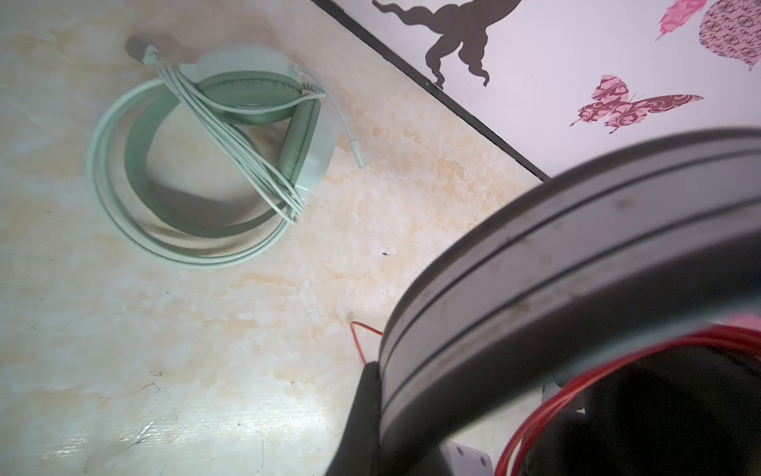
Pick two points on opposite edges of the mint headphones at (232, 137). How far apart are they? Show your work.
Actual size ≈ 21.9 cm
Edge pixels: (186, 265), (266, 47)
Size in the image = √((266 − 186)² + (265 − 47)²) = 232 px
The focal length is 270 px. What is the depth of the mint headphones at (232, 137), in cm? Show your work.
Distance = focal length × actual size ÷ size in the image = 270 × 21.9 ÷ 232 = 25.5 cm
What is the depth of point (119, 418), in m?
0.251
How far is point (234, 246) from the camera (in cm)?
30.9
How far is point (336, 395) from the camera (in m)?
0.374
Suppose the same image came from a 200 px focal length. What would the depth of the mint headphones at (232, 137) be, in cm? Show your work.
Distance = focal length × actual size ÷ size in the image = 200 × 21.9 ÷ 232 = 18.9 cm
